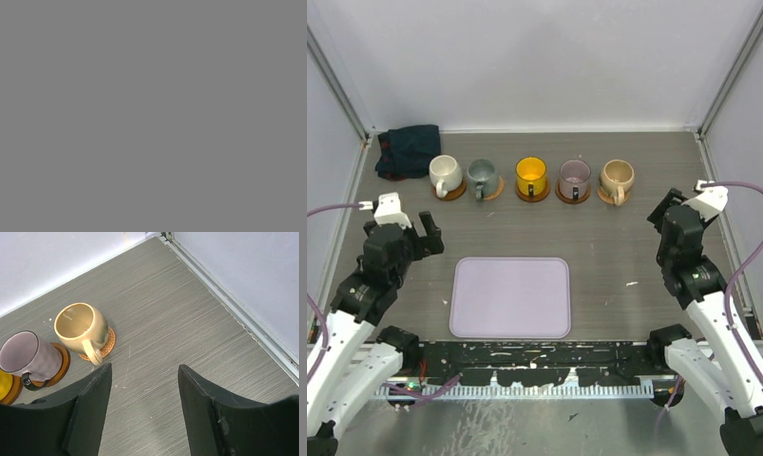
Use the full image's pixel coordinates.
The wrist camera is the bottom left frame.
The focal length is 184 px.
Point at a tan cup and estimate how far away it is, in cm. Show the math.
Location: (80, 325)
Opposite edges: (59, 314), (105, 343)
Span in pixels = √((105 − 59)² + (343 − 314)²) = 54 px
True span ≈ 11.0 cm
Distance = focal length × true span / span in pixels = 184 × 11.0 / 54 = 37.5 cm
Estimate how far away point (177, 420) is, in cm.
33.4
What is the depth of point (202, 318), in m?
0.41
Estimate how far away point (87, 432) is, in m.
0.09
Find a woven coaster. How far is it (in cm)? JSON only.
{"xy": [108, 341], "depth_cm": 41.6}
